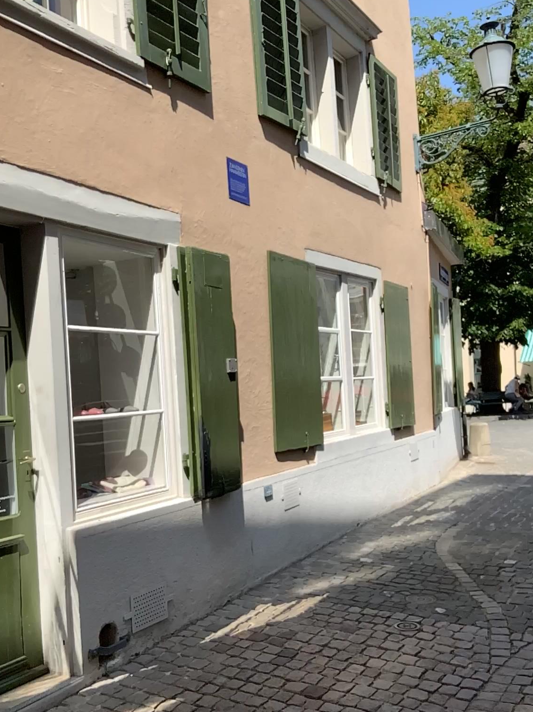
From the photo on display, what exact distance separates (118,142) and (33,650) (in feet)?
8.83

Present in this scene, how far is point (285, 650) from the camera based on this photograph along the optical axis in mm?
3925

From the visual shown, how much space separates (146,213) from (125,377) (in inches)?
40.8

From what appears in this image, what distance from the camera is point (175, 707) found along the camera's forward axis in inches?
131

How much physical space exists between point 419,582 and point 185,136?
10.8 feet

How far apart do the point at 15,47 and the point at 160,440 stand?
7.31 feet

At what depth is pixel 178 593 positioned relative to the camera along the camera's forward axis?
434 centimetres

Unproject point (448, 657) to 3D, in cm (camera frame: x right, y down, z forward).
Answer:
(91, 151, 373)

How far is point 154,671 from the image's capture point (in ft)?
12.2

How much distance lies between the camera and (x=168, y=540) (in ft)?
14.3

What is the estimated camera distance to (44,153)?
12.3 feet

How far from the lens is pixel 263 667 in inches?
146

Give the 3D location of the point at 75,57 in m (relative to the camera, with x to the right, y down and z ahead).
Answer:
(-0.99, -1.54, 4.02)

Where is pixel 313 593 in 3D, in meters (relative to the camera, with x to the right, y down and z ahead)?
(0.30, 1.52, 4.80)

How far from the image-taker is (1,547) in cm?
360

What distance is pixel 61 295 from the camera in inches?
150
